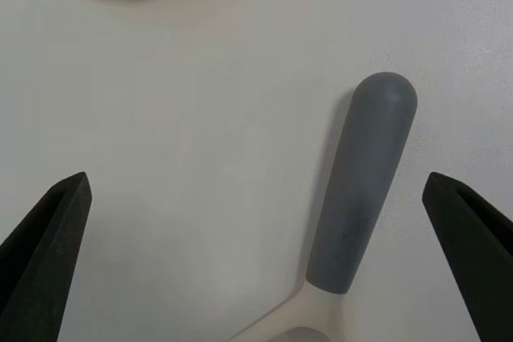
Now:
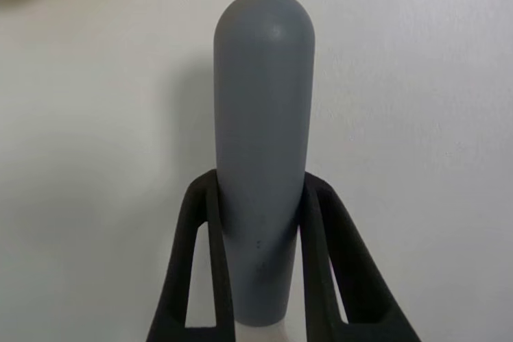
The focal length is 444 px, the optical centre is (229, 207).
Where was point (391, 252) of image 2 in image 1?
hidden
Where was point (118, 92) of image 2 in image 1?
[217, 69]
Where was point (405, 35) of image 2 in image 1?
[459, 35]
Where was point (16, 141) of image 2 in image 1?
[132, 102]
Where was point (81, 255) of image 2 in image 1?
[168, 201]
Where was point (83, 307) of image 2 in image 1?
[163, 246]
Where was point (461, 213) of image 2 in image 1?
[505, 192]
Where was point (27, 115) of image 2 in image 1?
[144, 82]
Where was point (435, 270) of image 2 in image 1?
hidden
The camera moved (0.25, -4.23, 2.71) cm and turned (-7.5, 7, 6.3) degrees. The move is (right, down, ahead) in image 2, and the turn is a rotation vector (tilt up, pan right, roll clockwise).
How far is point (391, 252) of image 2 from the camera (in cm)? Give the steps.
In image 1: hidden, so can't triangulate
Estimated depth ≈ 16.0 cm
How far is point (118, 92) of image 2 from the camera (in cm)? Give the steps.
In image 1: (217, 69)
Lens distortion: small
With the camera's turn undone = (217, 69) rotated by (7.5, -7, -6.3) degrees = (141, 5)
Parallax in y = 5 - 92 = -87 px
Pixels from centre = 5 - 207 = -202 px
Depth = (focal length * move down - pixels from centre * move ahead) / parallax = (444 * (-4.23) - (-202) * 2.71) / (-87) = (-1878.12 - (-547.42)) / (-87) = -1330.7 / (-87) = 15.3 cm
